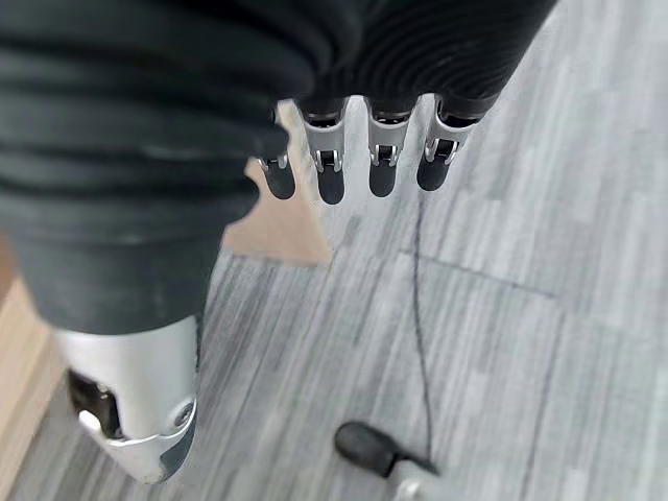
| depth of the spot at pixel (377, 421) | 57.5 centimetres. |
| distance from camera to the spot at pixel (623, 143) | 64.2 centimetres. |
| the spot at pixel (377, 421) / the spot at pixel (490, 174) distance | 51.0 centimetres. |
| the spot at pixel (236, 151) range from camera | 6.0 centimetres. |
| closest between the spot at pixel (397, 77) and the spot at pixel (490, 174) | The spot at pixel (397, 77). |
